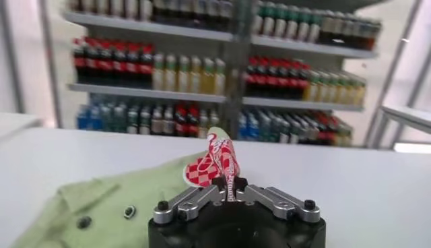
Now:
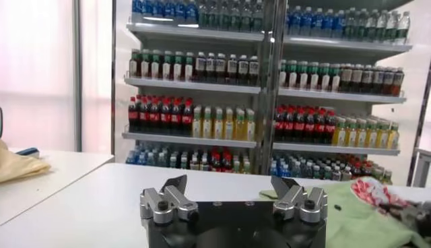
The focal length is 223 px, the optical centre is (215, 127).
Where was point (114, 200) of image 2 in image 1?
[22, 187]
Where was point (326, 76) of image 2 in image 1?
[304, 24]
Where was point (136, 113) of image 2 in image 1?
[82, 59]
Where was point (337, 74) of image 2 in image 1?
[315, 22]
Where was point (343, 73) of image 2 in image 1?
[323, 22]
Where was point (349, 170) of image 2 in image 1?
[316, 126]
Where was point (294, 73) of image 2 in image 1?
[270, 19]
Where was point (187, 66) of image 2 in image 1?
[144, 1]
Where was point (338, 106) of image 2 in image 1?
[311, 60]
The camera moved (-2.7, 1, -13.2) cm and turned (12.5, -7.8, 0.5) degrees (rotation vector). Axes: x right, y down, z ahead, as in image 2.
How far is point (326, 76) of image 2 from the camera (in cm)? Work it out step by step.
In image 1: (304, 24)
Lens distortion: small
Without the rotation = (304, 24) rotated by (-12.5, 7.8, -0.5) degrees = (332, 73)
Parallax in x = 332 - 326 = 6 px, too small to triangulate
Depth: about 148.5 cm
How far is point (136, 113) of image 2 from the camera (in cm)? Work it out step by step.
In image 1: (82, 59)
Lens distortion: small
Without the rotation = (82, 59) rotated by (-12.5, 7.8, -0.5) degrees = (124, 113)
Parallax in x = 124 - 136 = -12 px
Pixels from centre = 124 - 215 = -91 px
Depth = (focal length * move right - pixels from centre * move ahead) / parallax = (223 * (-2.7) - (-91) * (-13.2)) / (-12) = (-602.1 - 1201.2) / (-12) = -1803.3 / (-12) = 150.3 cm
